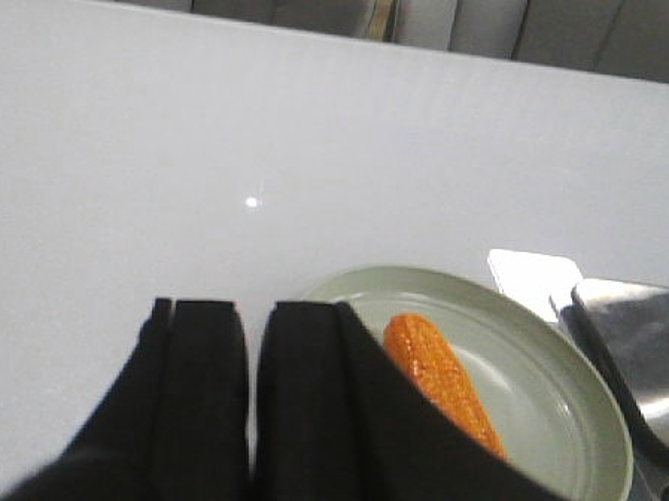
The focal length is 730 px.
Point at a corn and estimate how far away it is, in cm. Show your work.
Location: (417, 348)
Edges: (392, 320), (492, 426)
Apparent span = √((492 − 392)² + (426 − 320)²) = 146 px
Physical span ≈ 8.3 cm
Depth = focal length × physical span / apparent span = 730 × 8.3 / 146 = 41.5 cm
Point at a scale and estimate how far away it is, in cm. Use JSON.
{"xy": [656, 340], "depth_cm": 45.5}
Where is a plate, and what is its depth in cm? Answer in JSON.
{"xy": [553, 409], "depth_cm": 43.2}
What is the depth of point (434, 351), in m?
0.408
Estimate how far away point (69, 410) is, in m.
0.386
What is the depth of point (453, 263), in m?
0.544
